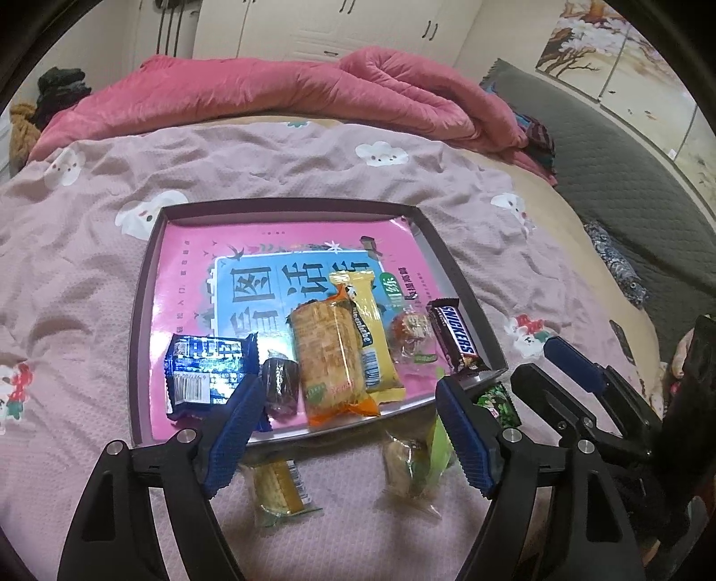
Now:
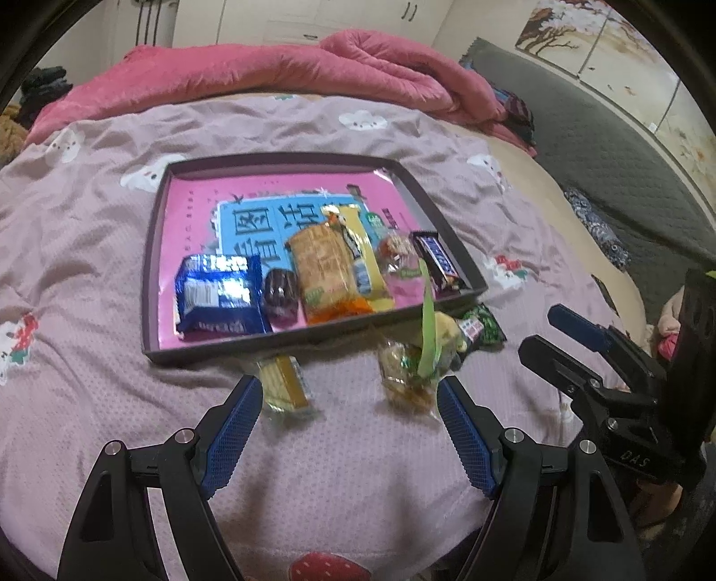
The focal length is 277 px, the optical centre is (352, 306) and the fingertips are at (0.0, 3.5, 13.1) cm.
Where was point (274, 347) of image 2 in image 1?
[271, 445]
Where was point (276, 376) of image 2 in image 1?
[272, 481]
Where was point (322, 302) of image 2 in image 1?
[324, 402]
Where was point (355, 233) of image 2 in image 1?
[366, 310]
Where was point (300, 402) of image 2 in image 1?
[296, 508]
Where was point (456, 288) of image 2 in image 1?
[473, 368]
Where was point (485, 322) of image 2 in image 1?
[501, 409]
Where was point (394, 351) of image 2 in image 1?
[399, 453]
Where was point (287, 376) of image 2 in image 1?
[283, 481]
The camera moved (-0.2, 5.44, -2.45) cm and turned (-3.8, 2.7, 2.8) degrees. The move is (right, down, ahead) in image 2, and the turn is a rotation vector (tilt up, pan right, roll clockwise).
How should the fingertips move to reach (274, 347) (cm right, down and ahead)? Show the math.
Match in image 1: (271, 445)
Lens distortion: too large to triangulate
Depth by eye ≈ 18.4 cm
Right of the camera ≈ -5.4 cm
Down from the camera ≈ 2.8 cm
Offset = (right, down, depth) − fingertips = (-5.4, 2.8, 18.4) − (0.0, 3.5, 13.1) = (-5.4, -0.7, 5.3) cm
Would the fingertips close on that exact spot? no
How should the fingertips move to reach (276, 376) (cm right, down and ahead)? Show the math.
Match in image 1: (272, 481)
Lens distortion: too large to triangulate
Depth by eye ≈ 16.5 cm
Right of the camera ≈ -4.7 cm
Down from the camera ≈ 4.4 cm
Offset = (right, down, depth) − fingertips = (-4.7, 4.4, 16.5) − (0.0, 3.5, 13.1) = (-4.7, 0.9, 3.4) cm
Would the fingertips close on that exact spot? no
